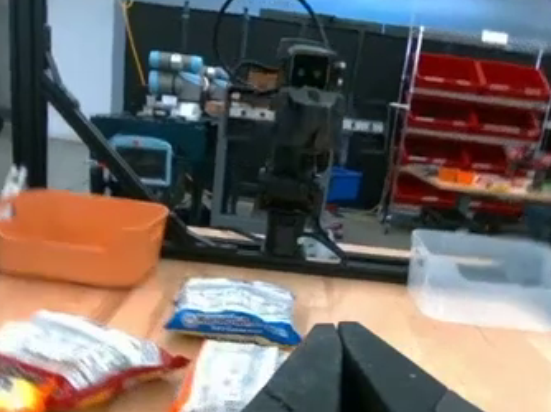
Q: If the camera image were accidentally flipped horizontally once, which side of the gripper would the red Maruchan packet at (x=58, y=350) be on, right or left?
A: Right
Q: Sliding the red Maruchan packet at (x=58, y=350) away from the red-and-yellow Maruchan packet at (x=235, y=366)? Push it left or right, as the camera sees it?
A: Left
